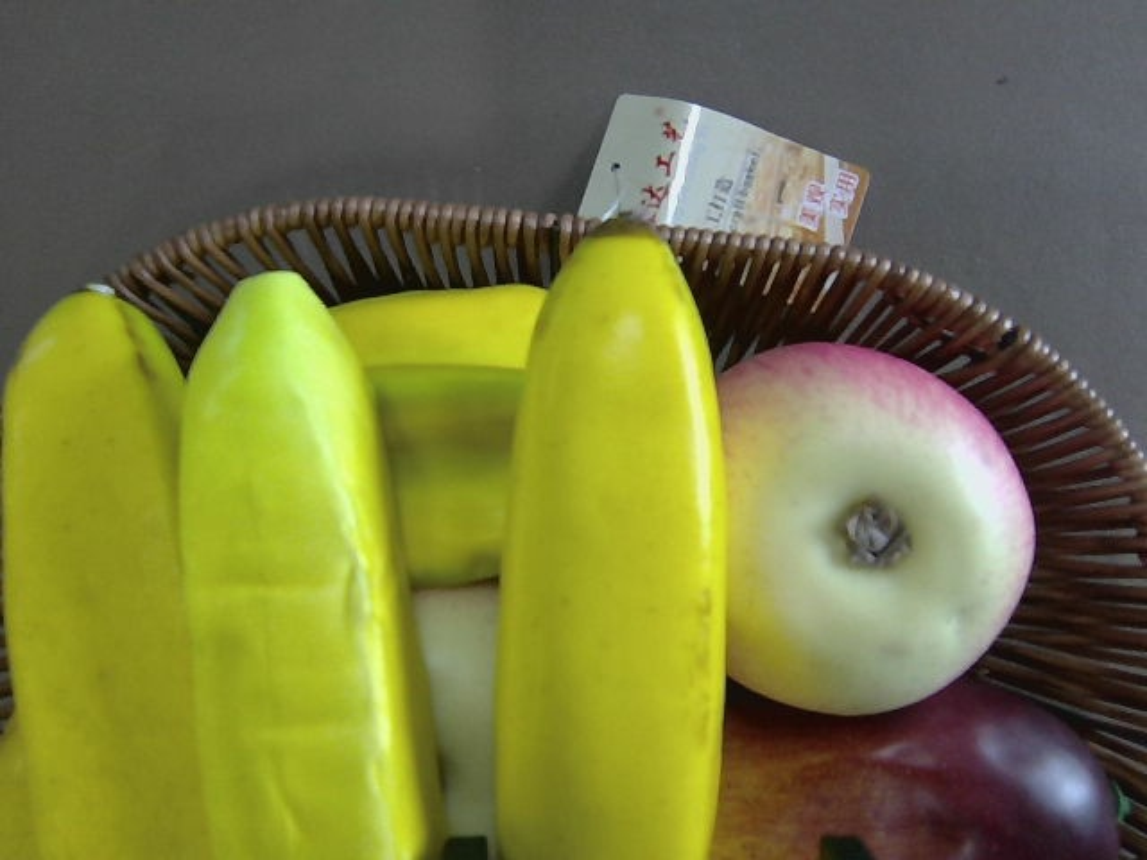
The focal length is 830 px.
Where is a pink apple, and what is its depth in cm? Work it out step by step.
Pixel: (882, 524)
Endpoints: (872, 349), (885, 709)
Apparent size = sqrt((885 - 872)^2 + (709 - 349)^2) = 360 px
True size ≈ 7.3 cm
Depth = focal length * true size / apparent size = 830 * 7.3 / 360 = 16.8 cm
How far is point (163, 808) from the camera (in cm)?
14.5
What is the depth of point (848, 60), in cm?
22.4
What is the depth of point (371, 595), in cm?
13.9
